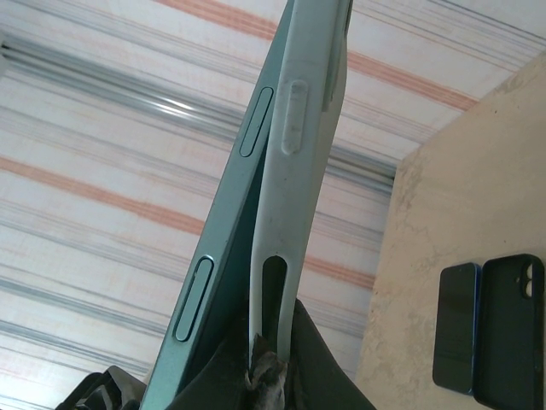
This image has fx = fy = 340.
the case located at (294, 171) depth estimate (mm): 70
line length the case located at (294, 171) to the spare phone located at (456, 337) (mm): 422
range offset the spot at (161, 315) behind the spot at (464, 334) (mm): 300
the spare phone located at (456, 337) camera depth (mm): 394
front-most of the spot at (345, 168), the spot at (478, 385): spot at (478, 385)
